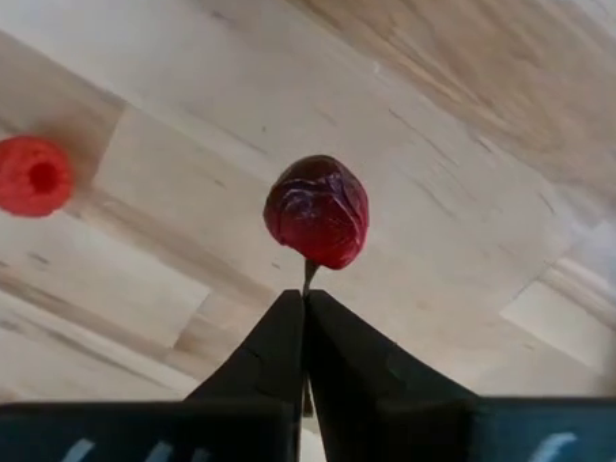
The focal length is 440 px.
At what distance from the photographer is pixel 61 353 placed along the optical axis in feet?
0.545

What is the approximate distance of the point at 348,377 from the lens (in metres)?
0.068

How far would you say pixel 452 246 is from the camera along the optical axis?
14.5cm

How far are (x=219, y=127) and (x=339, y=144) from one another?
0.113ft

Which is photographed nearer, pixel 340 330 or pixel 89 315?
pixel 340 330

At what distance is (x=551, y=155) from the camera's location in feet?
0.431

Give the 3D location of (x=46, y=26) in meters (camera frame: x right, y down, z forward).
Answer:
(-0.069, -0.054, 0.109)

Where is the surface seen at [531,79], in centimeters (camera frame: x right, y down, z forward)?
(5.8, -4.0, 12.1)

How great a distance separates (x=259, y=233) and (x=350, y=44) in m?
0.062

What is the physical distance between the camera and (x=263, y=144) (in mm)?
127

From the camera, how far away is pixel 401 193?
0.136 meters

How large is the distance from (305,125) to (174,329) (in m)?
0.090

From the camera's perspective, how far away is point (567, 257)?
0.148 m

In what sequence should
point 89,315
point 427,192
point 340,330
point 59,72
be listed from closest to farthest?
point 340,330, point 59,72, point 427,192, point 89,315

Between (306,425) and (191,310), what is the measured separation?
0.247ft

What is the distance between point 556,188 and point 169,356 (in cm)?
14.4

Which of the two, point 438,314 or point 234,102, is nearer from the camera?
point 234,102

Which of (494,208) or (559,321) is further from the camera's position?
(559,321)

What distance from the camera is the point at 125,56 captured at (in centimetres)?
11.4

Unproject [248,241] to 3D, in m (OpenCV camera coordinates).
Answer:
(-0.020, 0.003, 0.143)

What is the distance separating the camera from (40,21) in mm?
109

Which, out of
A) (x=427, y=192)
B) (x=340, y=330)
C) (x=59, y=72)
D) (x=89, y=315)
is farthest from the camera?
(x=89, y=315)

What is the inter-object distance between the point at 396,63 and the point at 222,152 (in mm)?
53
